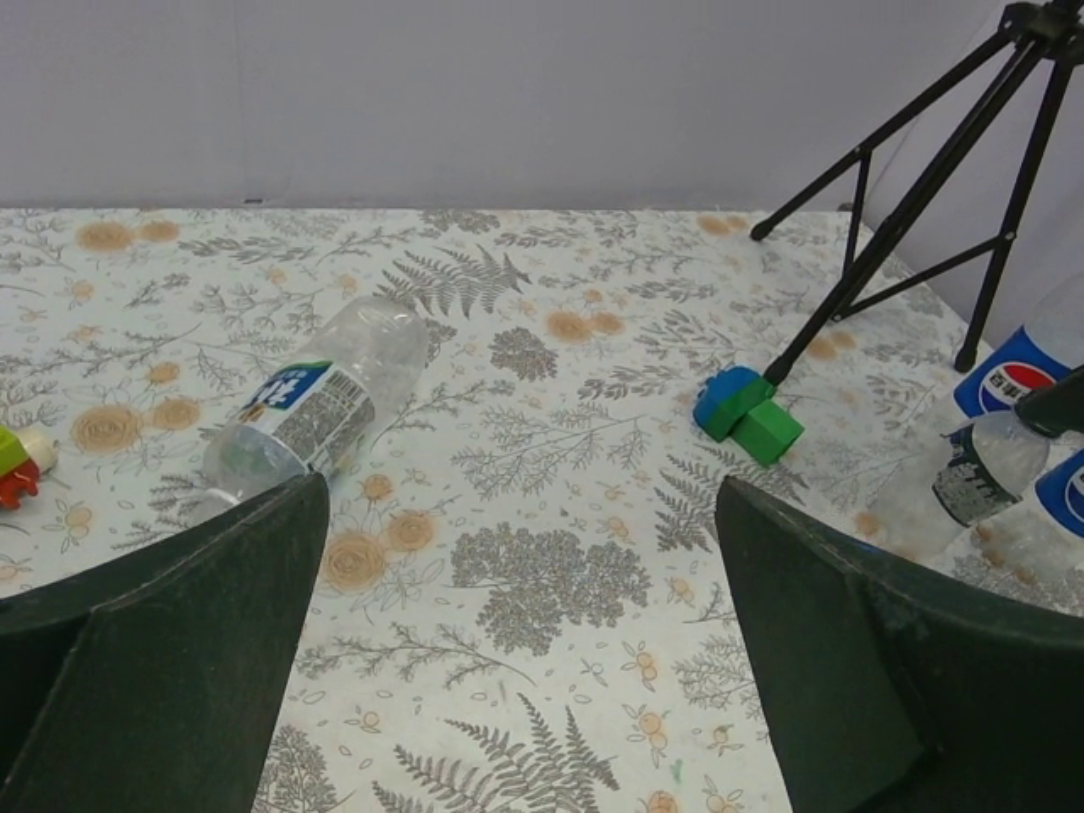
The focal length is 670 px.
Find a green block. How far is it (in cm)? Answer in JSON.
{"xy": [766, 432], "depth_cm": 51.8}
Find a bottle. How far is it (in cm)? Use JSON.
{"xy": [344, 385], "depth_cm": 40.5}
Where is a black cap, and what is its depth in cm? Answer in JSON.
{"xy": [1052, 410], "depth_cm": 40.2}
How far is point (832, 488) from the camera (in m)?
0.535
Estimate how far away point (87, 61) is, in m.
0.482
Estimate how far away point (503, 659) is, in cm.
38.3
